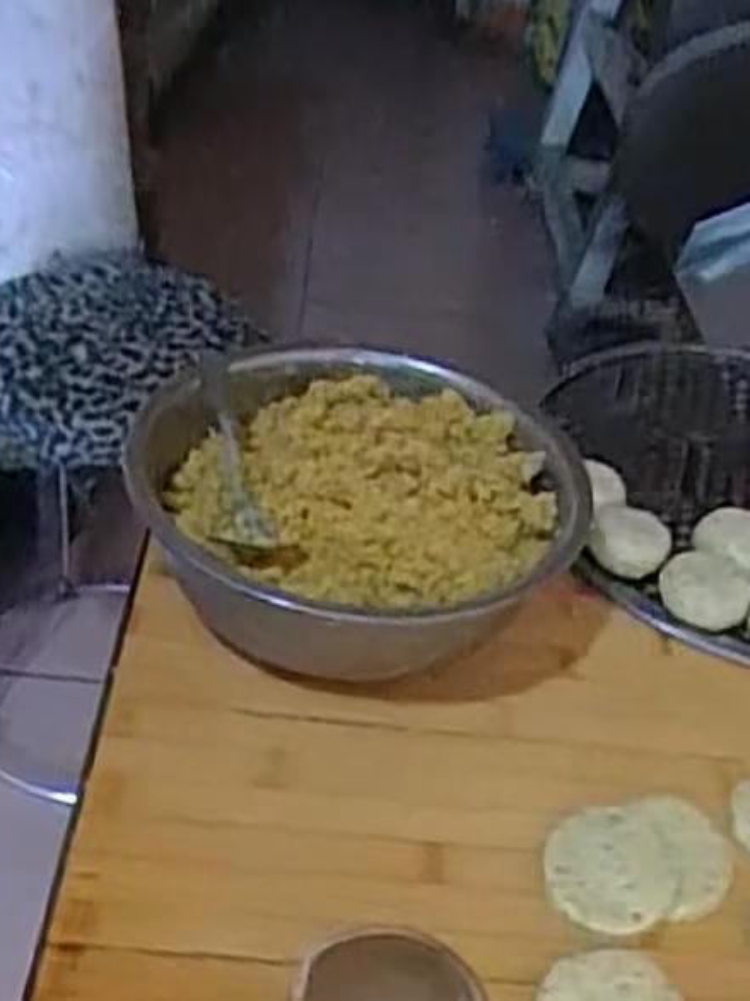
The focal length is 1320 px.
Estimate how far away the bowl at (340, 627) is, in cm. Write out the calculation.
Endpoints: (128, 499), (593, 499)
Actual size ≈ 24.4 cm
Size in pixels = 593 - 128 = 465 px
Distance from the camera = focal length · actual size / size in pixels = 1320 · 24.4 / 465 = 69.3 cm
